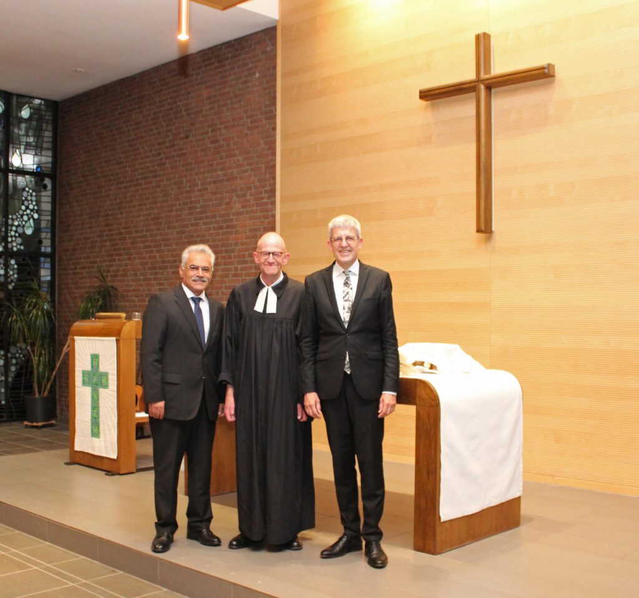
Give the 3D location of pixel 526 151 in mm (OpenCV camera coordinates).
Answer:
(1466, -1042, 5672)

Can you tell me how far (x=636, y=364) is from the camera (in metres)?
5.14

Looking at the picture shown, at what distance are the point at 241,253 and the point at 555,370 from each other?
3.42 meters

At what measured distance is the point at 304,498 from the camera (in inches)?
158

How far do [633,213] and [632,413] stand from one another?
4.24ft

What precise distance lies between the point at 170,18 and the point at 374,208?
8.78 feet

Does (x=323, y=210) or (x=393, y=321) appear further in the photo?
(x=323, y=210)

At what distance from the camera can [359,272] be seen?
387 cm

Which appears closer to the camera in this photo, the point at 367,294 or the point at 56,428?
the point at 367,294

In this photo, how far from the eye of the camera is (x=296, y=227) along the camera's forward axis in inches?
284

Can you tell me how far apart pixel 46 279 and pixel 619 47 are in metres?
7.39

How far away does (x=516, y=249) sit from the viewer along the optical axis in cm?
570

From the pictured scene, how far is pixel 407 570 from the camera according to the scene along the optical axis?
3609mm

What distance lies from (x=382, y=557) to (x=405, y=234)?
3194mm

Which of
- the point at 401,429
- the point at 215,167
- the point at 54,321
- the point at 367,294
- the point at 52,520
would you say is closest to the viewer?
the point at 367,294

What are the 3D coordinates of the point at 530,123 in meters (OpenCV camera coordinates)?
(1.49, -1.24, 5.66)

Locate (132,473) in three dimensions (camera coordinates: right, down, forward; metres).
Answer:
(-1.39, 1.29, 5.94)

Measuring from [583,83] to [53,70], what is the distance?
597cm

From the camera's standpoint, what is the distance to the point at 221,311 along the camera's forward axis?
13.9ft

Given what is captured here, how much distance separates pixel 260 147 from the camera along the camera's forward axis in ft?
25.2

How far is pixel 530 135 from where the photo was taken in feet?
18.6

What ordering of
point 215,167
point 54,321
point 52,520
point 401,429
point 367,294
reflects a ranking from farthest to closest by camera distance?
1. point 54,321
2. point 215,167
3. point 401,429
4. point 52,520
5. point 367,294

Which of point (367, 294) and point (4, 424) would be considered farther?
point (4, 424)
